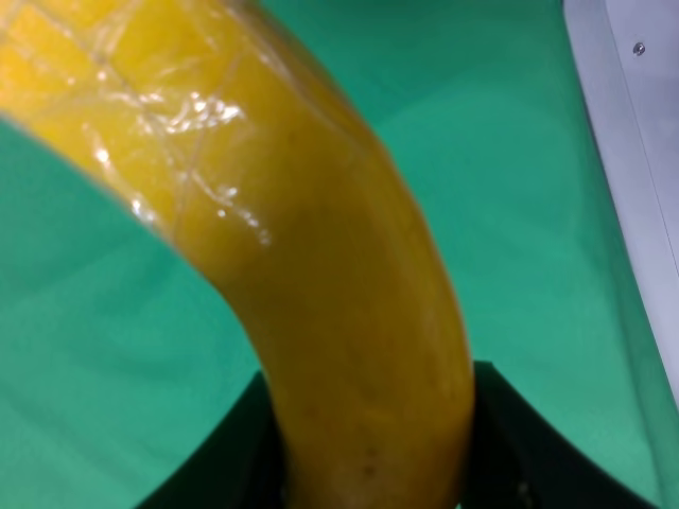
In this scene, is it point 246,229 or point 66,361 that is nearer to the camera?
point 246,229

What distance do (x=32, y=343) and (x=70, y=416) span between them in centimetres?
27.2

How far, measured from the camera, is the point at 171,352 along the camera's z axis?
347mm

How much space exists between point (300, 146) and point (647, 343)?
1.164ft

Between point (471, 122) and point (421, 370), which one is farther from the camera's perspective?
point (471, 122)

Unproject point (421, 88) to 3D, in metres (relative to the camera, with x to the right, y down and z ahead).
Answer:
(0.040, -0.087, 0.332)

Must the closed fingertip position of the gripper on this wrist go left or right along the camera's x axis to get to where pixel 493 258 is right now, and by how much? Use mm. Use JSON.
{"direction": "right", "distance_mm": 75}

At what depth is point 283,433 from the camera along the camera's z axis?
95 mm

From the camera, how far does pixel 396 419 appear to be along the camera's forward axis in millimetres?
91

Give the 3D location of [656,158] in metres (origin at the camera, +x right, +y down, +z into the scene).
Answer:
(0.242, -0.078, 0.505)

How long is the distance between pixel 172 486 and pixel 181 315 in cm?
27.9

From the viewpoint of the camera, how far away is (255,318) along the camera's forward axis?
0.088 meters

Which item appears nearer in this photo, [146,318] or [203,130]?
[203,130]

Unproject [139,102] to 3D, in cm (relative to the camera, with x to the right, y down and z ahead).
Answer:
(-2.5, -1.9, 8.0)

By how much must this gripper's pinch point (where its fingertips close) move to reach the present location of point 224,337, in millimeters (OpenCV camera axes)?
(-68, 13, 222)

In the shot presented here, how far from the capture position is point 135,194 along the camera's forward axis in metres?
0.083

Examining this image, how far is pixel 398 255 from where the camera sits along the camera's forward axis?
89mm

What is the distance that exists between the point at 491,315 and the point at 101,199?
21.5 cm

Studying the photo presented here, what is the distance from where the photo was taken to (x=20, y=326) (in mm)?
346

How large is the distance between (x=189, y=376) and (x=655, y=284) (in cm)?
36.9

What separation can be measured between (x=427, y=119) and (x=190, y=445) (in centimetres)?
21.5

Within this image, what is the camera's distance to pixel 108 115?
0.266ft

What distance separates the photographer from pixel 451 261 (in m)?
0.339

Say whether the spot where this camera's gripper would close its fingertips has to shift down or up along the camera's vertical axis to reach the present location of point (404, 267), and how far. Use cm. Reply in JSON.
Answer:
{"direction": "up", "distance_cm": 2.9}

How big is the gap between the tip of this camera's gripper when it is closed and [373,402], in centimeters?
3.5
